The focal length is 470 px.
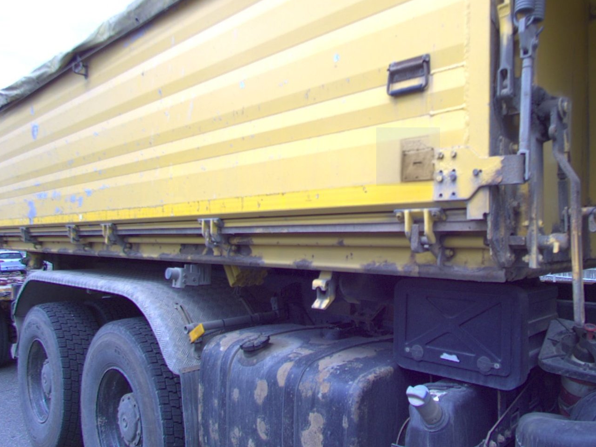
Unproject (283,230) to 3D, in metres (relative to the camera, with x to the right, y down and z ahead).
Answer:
(-0.04, 0.02, 1.59)

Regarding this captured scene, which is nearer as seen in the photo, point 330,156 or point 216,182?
point 330,156

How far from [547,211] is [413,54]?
48 centimetres

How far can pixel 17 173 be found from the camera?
3672 mm

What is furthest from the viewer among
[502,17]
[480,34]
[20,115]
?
[20,115]

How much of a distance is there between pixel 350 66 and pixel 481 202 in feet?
1.82

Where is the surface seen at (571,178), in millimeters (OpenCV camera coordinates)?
(725, -118, 1174)

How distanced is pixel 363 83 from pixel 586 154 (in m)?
0.64

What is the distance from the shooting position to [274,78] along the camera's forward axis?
1548 millimetres

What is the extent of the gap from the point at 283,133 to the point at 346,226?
2.14ft

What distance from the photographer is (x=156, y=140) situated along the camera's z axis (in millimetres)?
1865

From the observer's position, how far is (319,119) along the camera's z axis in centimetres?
150

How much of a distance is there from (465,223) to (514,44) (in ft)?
1.35

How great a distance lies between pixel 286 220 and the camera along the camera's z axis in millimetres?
1682

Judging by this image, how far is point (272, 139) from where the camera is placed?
1887 mm

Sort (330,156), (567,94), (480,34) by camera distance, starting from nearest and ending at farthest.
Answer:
(480,34), (567,94), (330,156)

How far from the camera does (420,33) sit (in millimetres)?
1069

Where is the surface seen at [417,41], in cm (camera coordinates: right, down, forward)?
(30, -44, 115)

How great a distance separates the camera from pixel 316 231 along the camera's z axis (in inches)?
60.8

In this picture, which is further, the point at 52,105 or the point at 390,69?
the point at 52,105

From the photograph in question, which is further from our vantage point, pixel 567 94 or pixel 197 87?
pixel 197 87

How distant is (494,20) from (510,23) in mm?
38

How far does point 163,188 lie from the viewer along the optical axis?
1932mm
